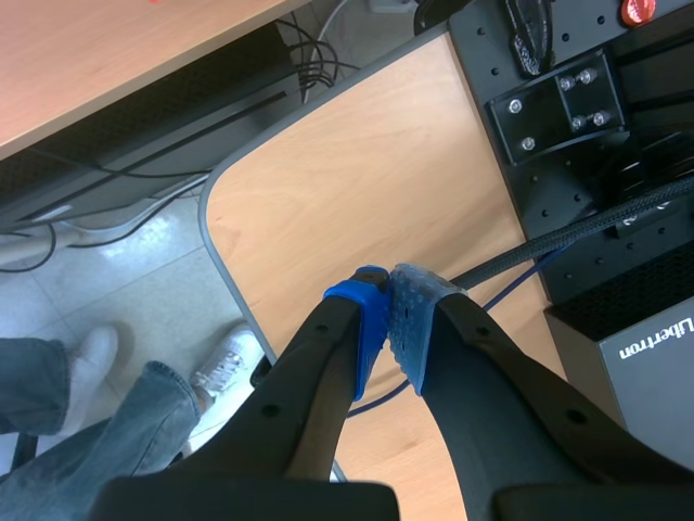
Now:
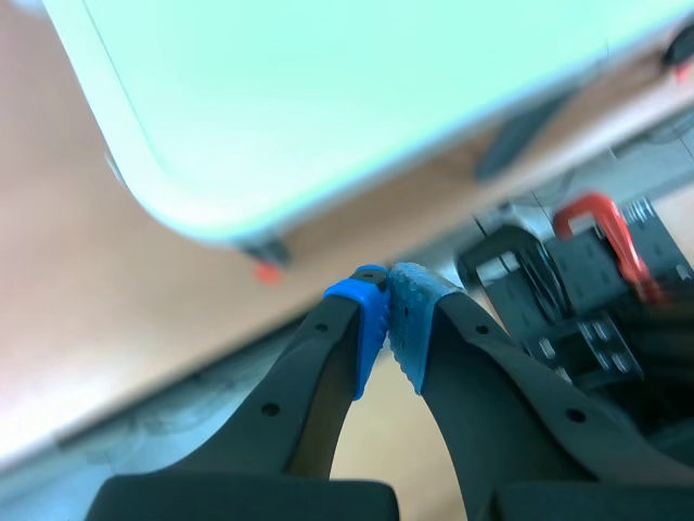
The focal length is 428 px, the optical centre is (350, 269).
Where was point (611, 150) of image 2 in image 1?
out of view
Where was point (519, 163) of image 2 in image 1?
out of view
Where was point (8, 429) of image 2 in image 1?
out of view
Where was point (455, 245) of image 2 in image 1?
out of view
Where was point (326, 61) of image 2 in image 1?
out of view
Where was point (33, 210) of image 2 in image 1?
out of view
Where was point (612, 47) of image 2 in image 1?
out of view
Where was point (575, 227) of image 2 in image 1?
out of view
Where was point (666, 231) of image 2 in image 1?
out of view
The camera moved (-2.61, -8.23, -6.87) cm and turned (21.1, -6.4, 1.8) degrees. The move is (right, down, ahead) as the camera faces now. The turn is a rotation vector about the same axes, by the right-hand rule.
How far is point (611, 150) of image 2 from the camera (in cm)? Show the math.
Match in image 1: out of view, so can't triangulate
Depth ≈ 45.6 cm
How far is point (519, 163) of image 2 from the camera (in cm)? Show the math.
Match in image 1: out of view, so can't triangulate
Depth ≈ 45.5 cm
